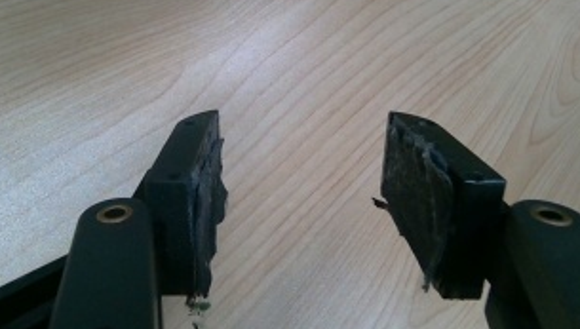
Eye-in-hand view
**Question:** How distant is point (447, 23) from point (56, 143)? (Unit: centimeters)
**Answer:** About 20.4 centimeters.

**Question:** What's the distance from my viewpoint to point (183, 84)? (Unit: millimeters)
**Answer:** Somewhere near 150 millimeters.

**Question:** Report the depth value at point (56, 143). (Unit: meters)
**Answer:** About 0.125 meters from the camera.

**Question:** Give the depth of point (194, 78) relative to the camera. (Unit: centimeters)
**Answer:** 15.3 centimeters, roughly.

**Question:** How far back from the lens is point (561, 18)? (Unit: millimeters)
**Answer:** I'd say 284 millimeters.

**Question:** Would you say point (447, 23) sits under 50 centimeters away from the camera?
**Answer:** yep

